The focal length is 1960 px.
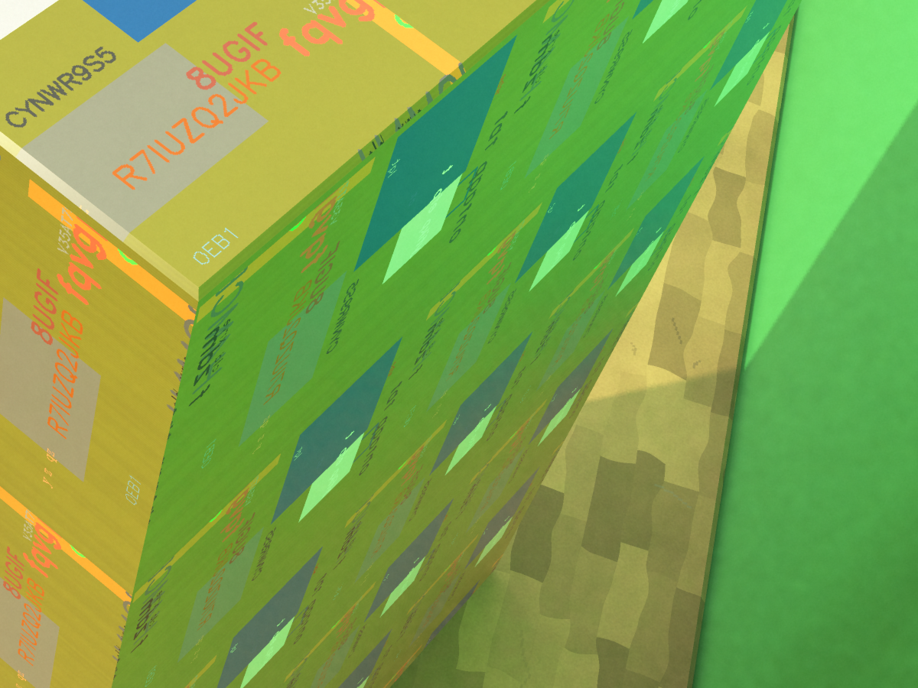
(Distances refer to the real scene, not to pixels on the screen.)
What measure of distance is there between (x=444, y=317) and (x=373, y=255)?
2.20 inches

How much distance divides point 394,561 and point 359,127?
0.655 feet

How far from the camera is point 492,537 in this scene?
1.654 ft

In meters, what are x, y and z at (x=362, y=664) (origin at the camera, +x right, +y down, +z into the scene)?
(-0.022, 0.074, 0.454)

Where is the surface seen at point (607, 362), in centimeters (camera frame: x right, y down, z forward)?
(4.6, 0.6, 60.8)

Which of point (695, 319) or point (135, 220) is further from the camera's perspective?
point (695, 319)

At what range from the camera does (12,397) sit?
22.8 cm

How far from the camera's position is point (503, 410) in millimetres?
388

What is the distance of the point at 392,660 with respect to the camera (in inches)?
19.48

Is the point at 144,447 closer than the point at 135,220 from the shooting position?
No

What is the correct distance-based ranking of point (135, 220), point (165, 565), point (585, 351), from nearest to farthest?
1. point (135, 220)
2. point (165, 565)
3. point (585, 351)

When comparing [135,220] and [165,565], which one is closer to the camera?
[135,220]

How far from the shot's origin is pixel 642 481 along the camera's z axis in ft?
1.923

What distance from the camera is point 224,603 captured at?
0.288 m

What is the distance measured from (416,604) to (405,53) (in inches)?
10.51

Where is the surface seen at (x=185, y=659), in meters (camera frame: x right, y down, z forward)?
(-0.041, 0.047, 0.290)

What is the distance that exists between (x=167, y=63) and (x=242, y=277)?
0.085ft

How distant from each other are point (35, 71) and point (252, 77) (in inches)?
0.89

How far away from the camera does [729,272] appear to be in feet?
2.103

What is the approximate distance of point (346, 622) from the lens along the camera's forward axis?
0.395m

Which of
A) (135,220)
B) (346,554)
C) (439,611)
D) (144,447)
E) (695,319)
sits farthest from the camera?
(695,319)

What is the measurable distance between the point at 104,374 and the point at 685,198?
21.8 centimetres

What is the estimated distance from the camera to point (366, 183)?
0.212 metres
